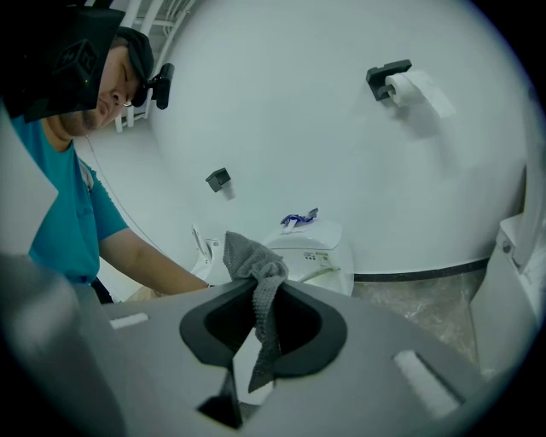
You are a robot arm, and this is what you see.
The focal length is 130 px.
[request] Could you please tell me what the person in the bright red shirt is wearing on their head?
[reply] The person's shirt is actually teal blue rather than red, and they are wearing a dark cap.
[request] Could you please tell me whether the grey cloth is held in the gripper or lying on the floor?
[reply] The grey cloth is held in the gripper.
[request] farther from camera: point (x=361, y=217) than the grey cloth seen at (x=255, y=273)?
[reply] yes
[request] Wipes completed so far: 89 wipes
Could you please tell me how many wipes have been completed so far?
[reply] 89 wipes
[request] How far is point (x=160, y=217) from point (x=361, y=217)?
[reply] 207.0 cm
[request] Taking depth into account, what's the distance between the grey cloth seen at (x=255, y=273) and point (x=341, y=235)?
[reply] 46.3 cm
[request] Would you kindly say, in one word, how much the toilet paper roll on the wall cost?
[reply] Unknown
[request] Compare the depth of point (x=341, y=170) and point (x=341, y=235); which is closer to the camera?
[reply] point (x=341, y=235)
